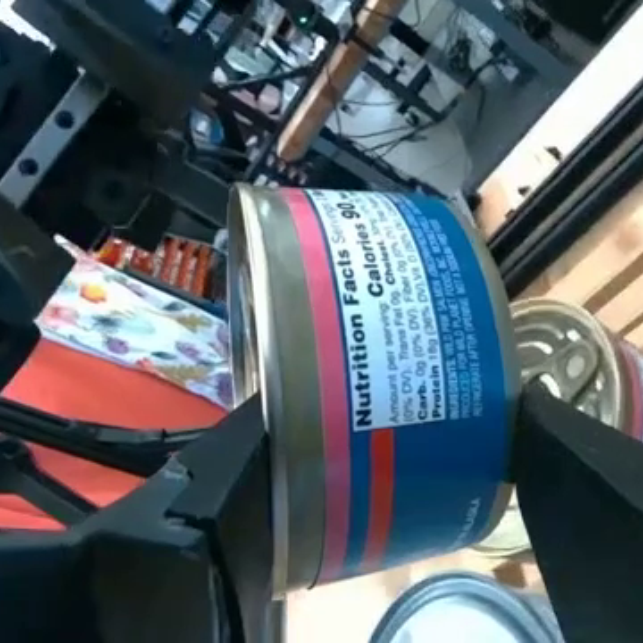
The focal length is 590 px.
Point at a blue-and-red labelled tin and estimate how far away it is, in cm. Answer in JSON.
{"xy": [372, 333], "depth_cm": 9.3}
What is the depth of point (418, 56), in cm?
255.4
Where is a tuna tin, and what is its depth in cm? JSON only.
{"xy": [579, 359], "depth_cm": 16.8}
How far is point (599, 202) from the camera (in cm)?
48.3
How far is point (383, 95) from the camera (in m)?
2.597
